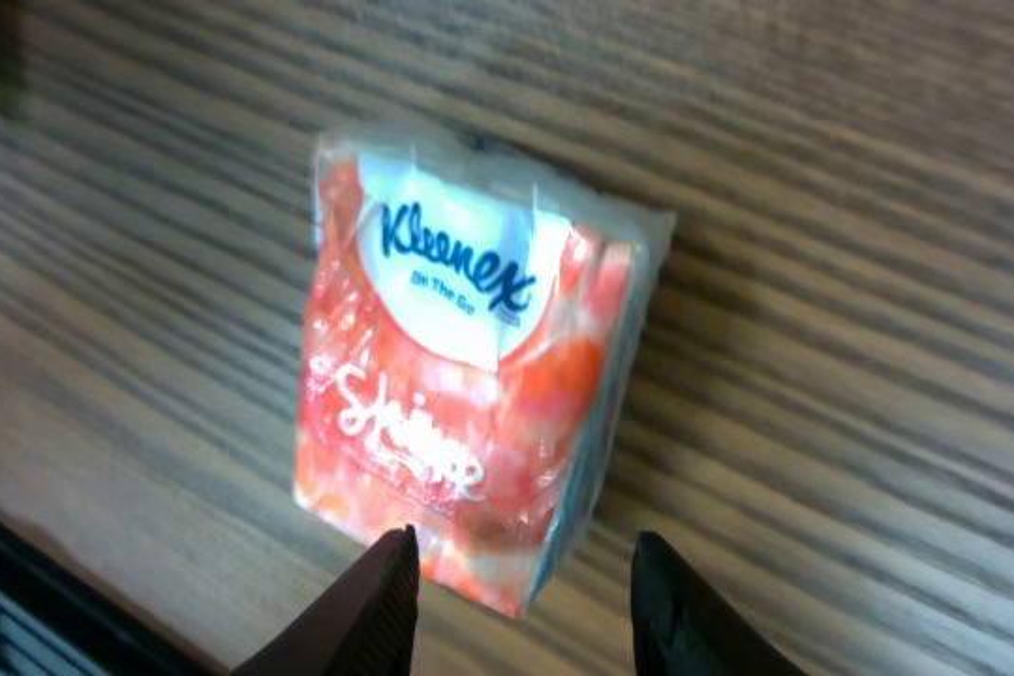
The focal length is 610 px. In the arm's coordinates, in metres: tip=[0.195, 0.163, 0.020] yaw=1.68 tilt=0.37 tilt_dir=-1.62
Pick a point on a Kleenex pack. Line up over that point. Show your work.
Kleenex pack: at (464, 376)
Where the gripper would land: (535, 536)
Error right in the picture ≈ -0.012 m
Error up in the picture ≈ 0.027 m
Picture right, in the arm's axes = (cos(yaw), sin(yaw)) = (cos(1.68), sin(1.68)) = (-0.109, 0.994)
Picture up, in the arm's axes = (-sin(yaw), cos(yaw)) = (-0.994, -0.109)
Move = error right * picture right + error up * picture up = -0.012 * (-0.109, 0.994) + 0.027 * (-0.994, -0.109) = (-0.026, -0.015) m
Goal = tip + move = (0.195, 0.163) + (-0.026, -0.015) = (0.169, 0.148) m
Distance to move = sqrt((-0.026)^2 + (-0.015)^2) = 0.030 m
Lined up to begin with (within 0.02 m)? 0.030 >= 0.02, so no
